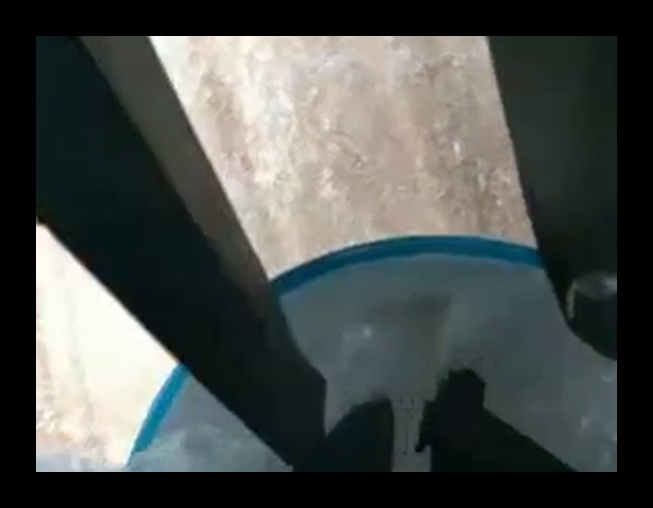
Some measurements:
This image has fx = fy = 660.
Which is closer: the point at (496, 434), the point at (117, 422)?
The point at (496, 434)
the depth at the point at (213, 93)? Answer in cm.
20.8 centimeters
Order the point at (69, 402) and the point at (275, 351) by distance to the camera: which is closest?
The point at (275, 351)
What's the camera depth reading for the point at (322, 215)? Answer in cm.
19.3 centimeters
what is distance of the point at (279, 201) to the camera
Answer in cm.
19.7 centimeters
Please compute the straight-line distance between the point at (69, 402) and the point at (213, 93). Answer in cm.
10.7 centimeters
